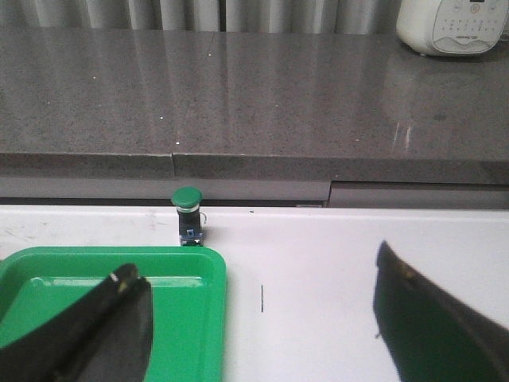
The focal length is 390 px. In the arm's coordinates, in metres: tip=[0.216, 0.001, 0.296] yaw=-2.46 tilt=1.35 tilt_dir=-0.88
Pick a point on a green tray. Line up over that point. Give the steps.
Green tray: at (43, 278)
Going straight down, the gripper lands: below the picture
Gap right in the picture ≈ -0.263 m
Gap up in the picture ≈ 0.251 m
Picture right, in the arm's axes = (cos(yaw), sin(yaw)) = (cos(-2.46), sin(-2.46)) = (-0.777, -0.630)
Picture up, in the arm's axes = (-sin(yaw), cos(yaw)) = (0.630, -0.777)
Move = gap right × picture right + gap up × picture up = -0.263 × (-0.777, -0.630) + 0.251 × (0.630, -0.777) = (0.362, -0.029) m
New position = tip + move = (0.216, 0.001) + (0.362, -0.029) = (0.578, -0.028) m
Distance to move = √(0.362² + (-0.029)²) = 0.363 m
Lined up to begin with (within 0.02 m)? 0.363 ≥ 0.02, so no
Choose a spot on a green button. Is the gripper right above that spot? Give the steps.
Green button: at (186, 196)
Going straight down, the gripper lands: below the picture
Gap right in the picture ≈ -0.095 m
Gap up in the picture ≈ 0.321 m
Picture right, in the arm's axes = (cos(yaw), sin(yaw)) = (cos(-2.46), sin(-2.46)) = (-0.777, -0.630)
Picture up, in the arm's axes = (-sin(yaw), cos(yaw)) = (0.630, -0.777)
Move = gap right × picture right + gap up × picture up = -0.095 × (-0.777, -0.630) + 0.321 × (0.630, -0.777) = (0.276, -0.190) m
New position = tip + move = (0.216, 0.001) + (0.276, -0.190) = (0.492, -0.189) m
Distance to move = √(0.276² + (-0.190)²) = 0.335 m
Lined up (within 0.02 m)? 0.335 ≥ 0.02, so no
